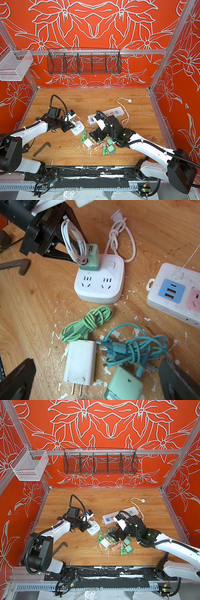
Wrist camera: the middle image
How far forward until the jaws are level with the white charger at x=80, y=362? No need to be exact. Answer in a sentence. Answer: I'd say 8 cm.
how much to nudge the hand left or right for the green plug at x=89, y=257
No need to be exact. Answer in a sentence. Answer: I'd say 1 cm left.
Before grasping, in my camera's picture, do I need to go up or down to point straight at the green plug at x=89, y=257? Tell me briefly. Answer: Up in the wrist-cam view.
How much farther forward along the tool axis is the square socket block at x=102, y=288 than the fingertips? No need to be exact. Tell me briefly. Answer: Approx. 17 cm.
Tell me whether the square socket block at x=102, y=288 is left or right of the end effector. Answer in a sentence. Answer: That's right.
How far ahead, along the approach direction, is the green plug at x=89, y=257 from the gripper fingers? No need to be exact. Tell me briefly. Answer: 18 cm more.
